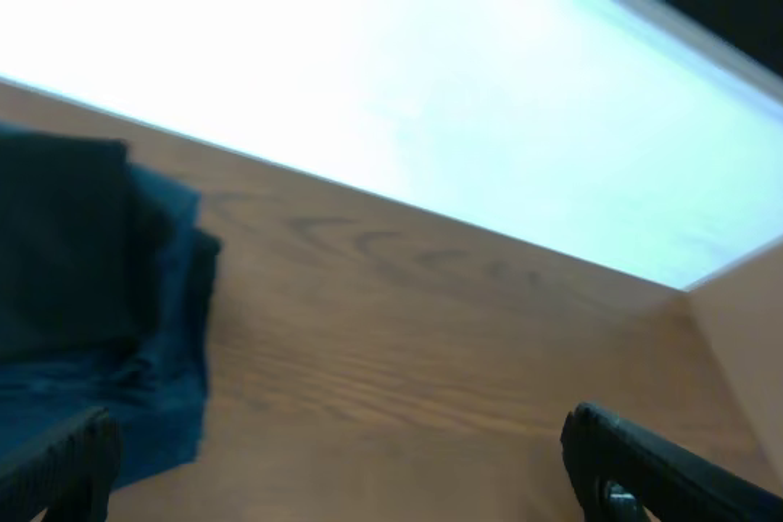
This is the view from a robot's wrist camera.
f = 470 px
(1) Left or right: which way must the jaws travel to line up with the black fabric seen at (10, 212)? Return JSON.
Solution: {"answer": "left"}
